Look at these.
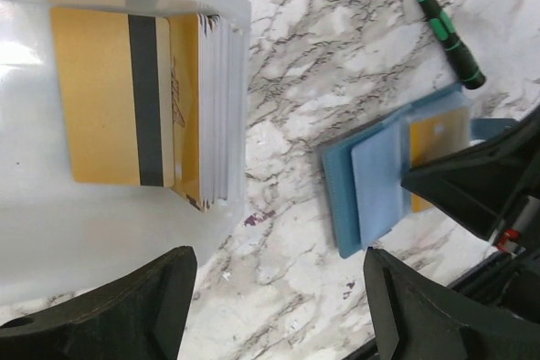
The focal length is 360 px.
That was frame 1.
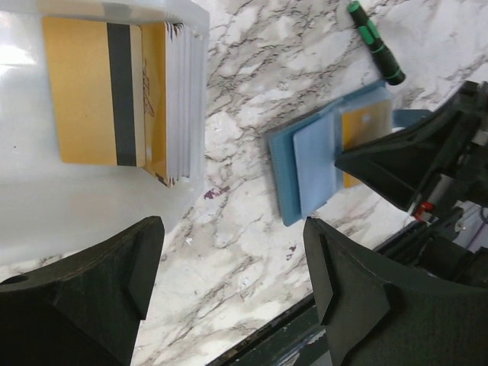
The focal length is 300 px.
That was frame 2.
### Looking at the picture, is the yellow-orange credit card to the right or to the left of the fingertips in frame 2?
left

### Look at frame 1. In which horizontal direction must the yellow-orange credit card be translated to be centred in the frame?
right

